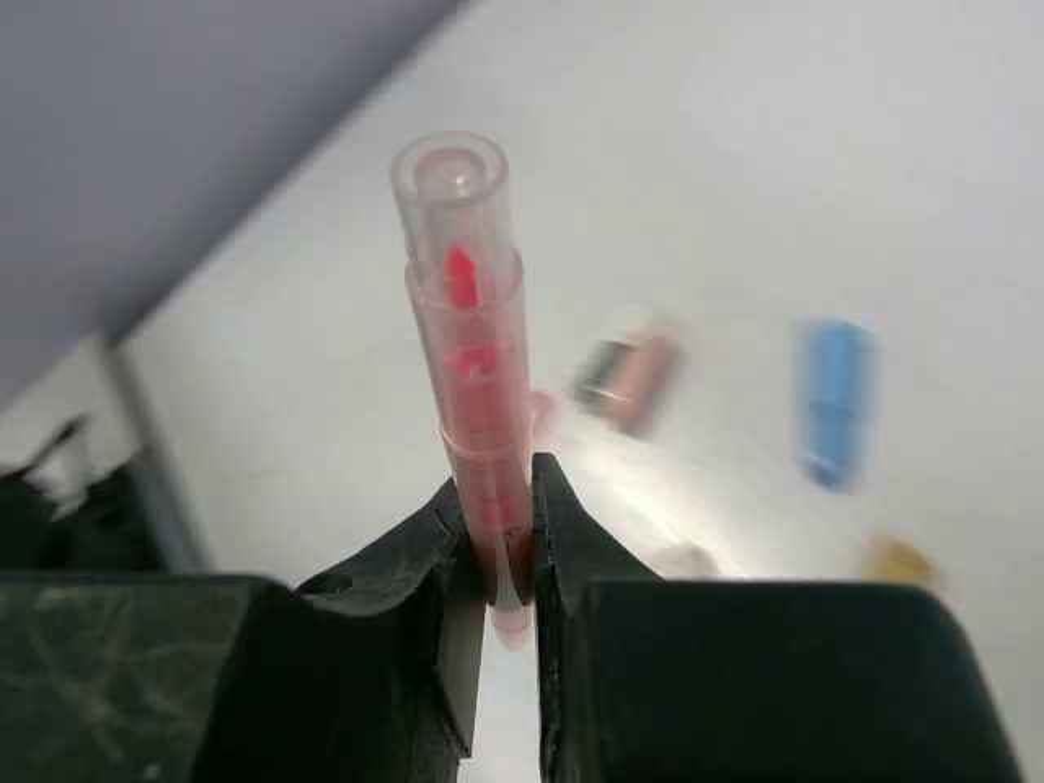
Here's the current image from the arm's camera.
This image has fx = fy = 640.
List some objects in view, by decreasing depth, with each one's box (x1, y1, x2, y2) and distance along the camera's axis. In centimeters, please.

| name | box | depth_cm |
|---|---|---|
| white object | [124, 0, 1044, 780] | 41.7 |
| blue plastic object | [804, 320, 869, 486] | 33.3 |
| yellow object | [863, 535, 940, 587] | 28.7 |

